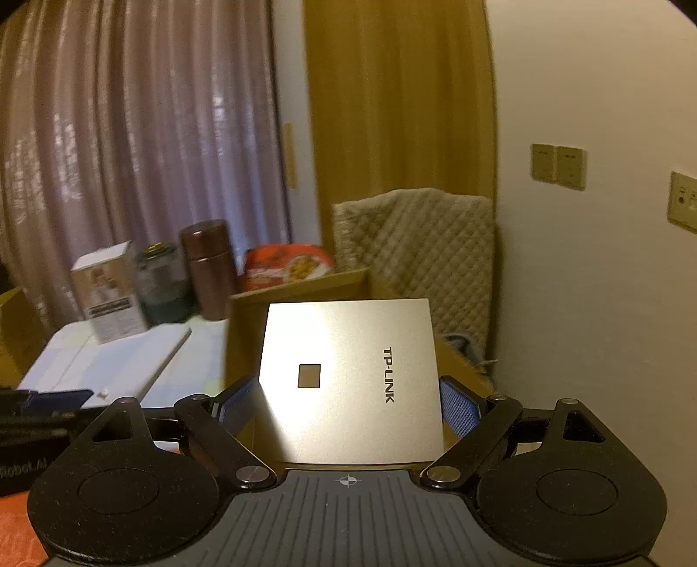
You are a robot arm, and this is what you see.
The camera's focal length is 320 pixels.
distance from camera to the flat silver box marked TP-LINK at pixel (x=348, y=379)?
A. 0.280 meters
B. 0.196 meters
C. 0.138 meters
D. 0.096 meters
C. 0.138 meters
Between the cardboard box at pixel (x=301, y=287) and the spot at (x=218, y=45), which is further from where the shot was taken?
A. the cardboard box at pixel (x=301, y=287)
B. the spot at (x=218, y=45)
B. the spot at (x=218, y=45)
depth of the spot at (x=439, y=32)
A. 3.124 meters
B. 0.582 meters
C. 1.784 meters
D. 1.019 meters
B. 0.582 meters
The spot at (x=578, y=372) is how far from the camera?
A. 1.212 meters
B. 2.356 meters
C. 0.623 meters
C. 0.623 meters
